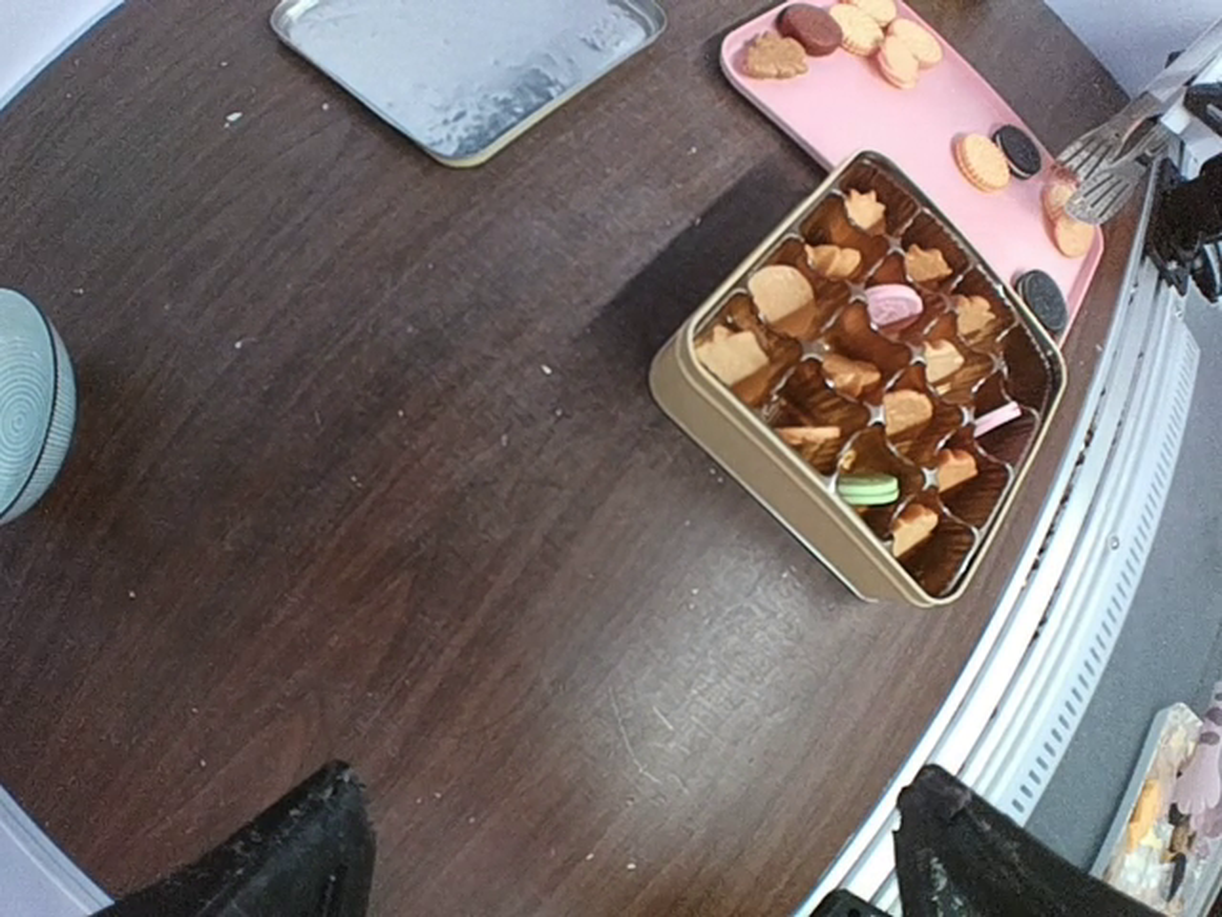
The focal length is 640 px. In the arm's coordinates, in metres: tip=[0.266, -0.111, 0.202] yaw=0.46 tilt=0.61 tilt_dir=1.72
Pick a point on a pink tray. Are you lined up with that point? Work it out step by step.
Pink tray: pixel (837, 109)
Spot straight below the gripper: (541, 659)
Gap right in the image ≈ 0.178 m
Gap up in the image ≈ 0.337 m
Image right, in the arm's axes = (cos(yaw), sin(yaw)) = (cos(0.46), sin(0.46)) = (0.896, 0.444)
Image up, in the arm's axes = (-sin(yaw), cos(yaw)) = (-0.444, 0.896)
Move = gap right * image right + gap up * image up = 0.178 * (0.896, 0.444) + 0.337 * (-0.444, 0.896) = (0.010, 0.381) m
Goal = tip + move = (0.266, -0.111) + (0.010, 0.381) = (0.276, 0.270) m
Distance to move = sqrt(0.010^2 + 0.381^2) = 0.381 m
Lined up (within 0.02 m)? 0.381 >= 0.02, so no
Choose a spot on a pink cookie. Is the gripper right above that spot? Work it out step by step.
Pink cookie: pixel (892, 304)
Spot straight below the gripper: (541, 659)
Gap right in the image ≈ 0.170 m
Gap up in the image ≈ 0.174 m
Image right, in the arm's axes = (cos(yaw), sin(yaw)) = (cos(0.46), sin(0.46)) = (0.896, 0.444)
Image up, in the arm's axes = (-sin(yaw), cos(yaw)) = (-0.444, 0.896)
Move = gap right * image right + gap up * image up = 0.170 * (0.896, 0.444) + 0.174 * (-0.444, 0.896) = (0.075, 0.231) m
Goal = tip + move = (0.266, -0.111) + (0.075, 0.231) = (0.341, 0.120) m
Distance to move = sqrt(0.075^2 + 0.231^2) = 0.243 m
Lined up (within 0.02 m)? 0.243 >= 0.02, so no
